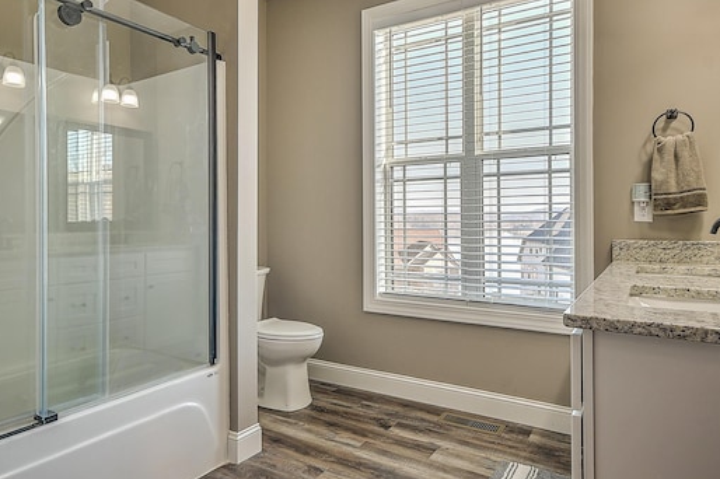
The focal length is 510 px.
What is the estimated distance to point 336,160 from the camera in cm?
335

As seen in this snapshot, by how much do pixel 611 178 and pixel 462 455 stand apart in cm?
151

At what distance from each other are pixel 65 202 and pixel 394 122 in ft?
6.36

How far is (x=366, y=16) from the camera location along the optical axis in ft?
10.4

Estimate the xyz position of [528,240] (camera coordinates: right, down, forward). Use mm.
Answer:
(904, 2, 2744)

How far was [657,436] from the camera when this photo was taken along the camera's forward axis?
1105 millimetres

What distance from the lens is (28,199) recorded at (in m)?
1.75

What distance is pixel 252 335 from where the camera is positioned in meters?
2.41

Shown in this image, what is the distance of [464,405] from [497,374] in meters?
0.28

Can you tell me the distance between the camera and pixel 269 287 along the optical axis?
3.70 meters

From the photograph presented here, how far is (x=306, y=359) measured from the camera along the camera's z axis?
117 inches

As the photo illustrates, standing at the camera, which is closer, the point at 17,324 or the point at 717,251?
the point at 17,324

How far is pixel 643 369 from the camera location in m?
1.12

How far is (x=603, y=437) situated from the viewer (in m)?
1.17

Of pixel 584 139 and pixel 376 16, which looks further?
pixel 376 16

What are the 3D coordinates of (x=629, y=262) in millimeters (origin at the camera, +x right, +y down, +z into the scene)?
(1267, 107, 2420)

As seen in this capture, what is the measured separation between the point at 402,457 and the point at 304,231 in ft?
5.43

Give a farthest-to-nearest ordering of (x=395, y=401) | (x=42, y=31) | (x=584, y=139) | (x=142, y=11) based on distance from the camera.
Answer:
(x=395, y=401) > (x=584, y=139) > (x=142, y=11) > (x=42, y=31)

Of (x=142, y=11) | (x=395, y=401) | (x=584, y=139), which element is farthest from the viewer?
(x=395, y=401)

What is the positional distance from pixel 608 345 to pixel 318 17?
2.95 metres

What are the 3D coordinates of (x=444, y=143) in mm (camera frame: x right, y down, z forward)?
(499, -568, 2984)

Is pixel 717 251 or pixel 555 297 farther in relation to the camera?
pixel 555 297

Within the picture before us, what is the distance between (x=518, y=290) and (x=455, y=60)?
1352mm
